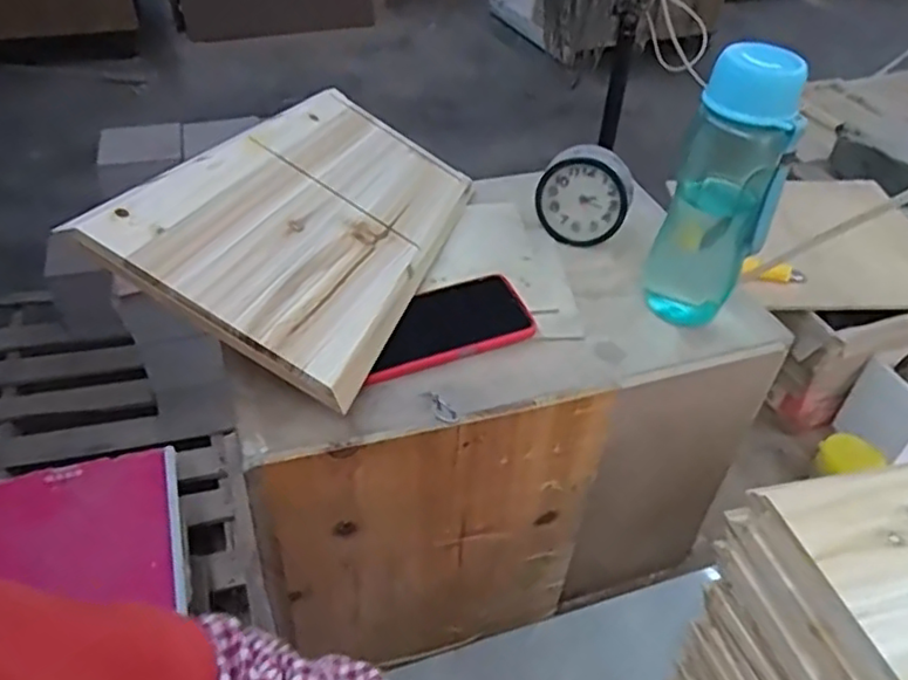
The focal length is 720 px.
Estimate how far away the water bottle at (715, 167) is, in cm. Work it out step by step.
Opposite edges: (777, 45), (677, 326)
Real size: about 24.5 cm
Size in the image = sqrt((777 - 677)^2 + (326 - 45)^2) = 298 px
Depth = focal length * real size / size in the image = 720 * 24.5 / 298 = 59.2 cm
